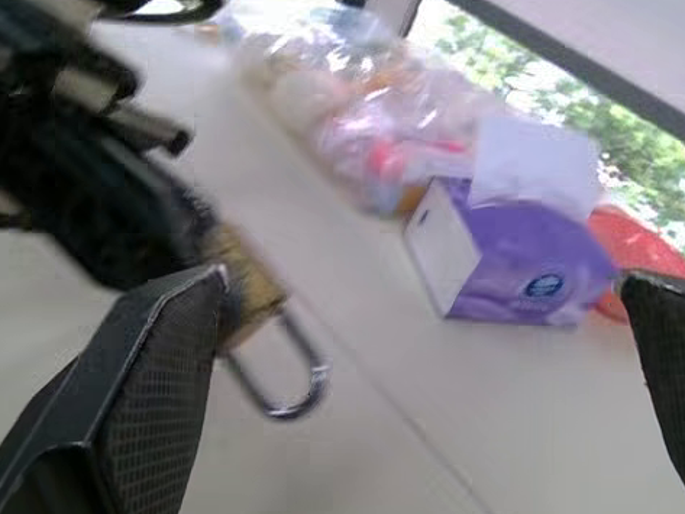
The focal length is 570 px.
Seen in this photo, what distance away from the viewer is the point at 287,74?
1.781 feet

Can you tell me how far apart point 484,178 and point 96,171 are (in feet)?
1.106

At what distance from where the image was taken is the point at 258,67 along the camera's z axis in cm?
55.1

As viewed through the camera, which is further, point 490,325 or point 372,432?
point 490,325

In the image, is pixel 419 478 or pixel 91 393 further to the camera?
pixel 419 478

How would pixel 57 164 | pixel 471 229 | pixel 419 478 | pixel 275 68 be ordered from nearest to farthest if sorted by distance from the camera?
pixel 57 164
pixel 419 478
pixel 471 229
pixel 275 68

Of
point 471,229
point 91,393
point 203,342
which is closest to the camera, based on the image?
point 91,393

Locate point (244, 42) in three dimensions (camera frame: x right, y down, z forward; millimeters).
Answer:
(-99, -215, 567)

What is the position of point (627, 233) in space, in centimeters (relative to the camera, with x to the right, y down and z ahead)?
(26.3, -2.2, 53.2)

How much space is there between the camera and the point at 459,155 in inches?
17.42

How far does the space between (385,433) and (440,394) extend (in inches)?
2.19

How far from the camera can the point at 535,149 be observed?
0.454 metres

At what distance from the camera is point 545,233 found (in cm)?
43.4

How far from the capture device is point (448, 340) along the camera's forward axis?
392 millimetres

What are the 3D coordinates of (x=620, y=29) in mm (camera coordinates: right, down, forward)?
(311, -255, 642)

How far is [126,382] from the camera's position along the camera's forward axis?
0.063m

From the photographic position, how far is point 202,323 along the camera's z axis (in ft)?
0.286

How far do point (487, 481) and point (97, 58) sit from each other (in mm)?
276

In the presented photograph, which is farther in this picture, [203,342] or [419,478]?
[419,478]

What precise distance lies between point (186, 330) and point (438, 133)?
1.433 feet

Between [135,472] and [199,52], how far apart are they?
62.8 cm

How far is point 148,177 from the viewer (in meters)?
0.135

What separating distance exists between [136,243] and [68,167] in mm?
26
